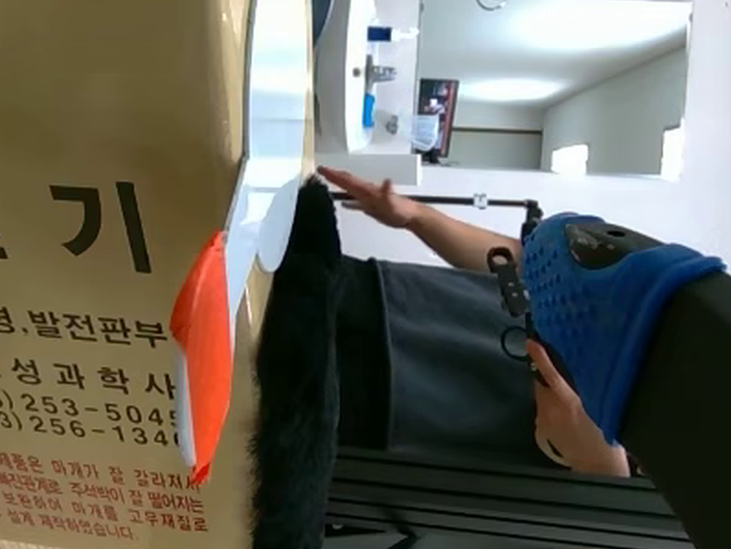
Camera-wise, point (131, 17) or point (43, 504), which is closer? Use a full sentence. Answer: When point (131, 17) and point (43, 504) are compared by distance to the camera, the closer is point (131, 17).
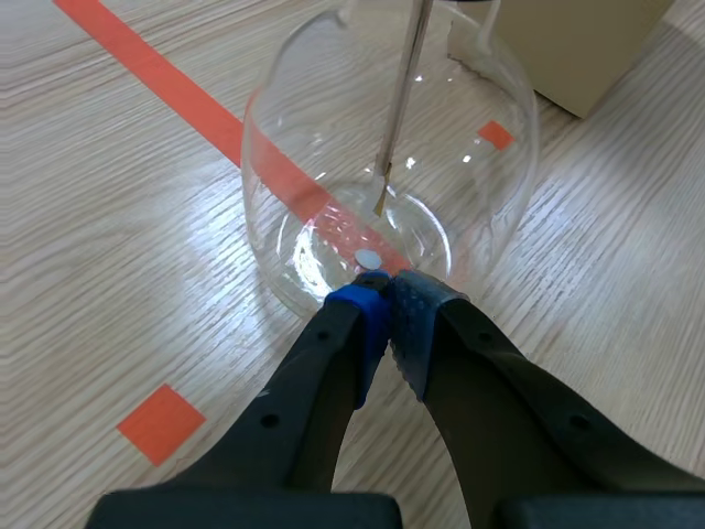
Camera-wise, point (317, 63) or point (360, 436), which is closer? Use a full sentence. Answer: When point (317, 63) and point (360, 436) are compared by distance to the camera, the closer is point (360, 436).
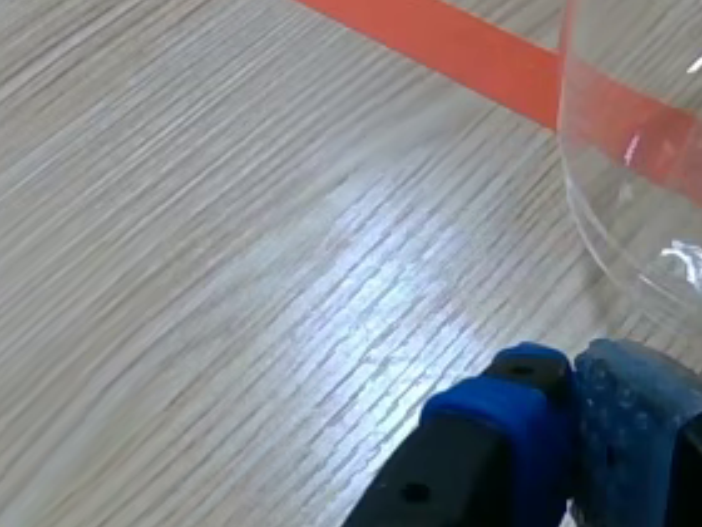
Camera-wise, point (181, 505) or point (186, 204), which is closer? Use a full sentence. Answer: When point (181, 505) and point (186, 204) are compared by distance to the camera, the closer is point (181, 505).
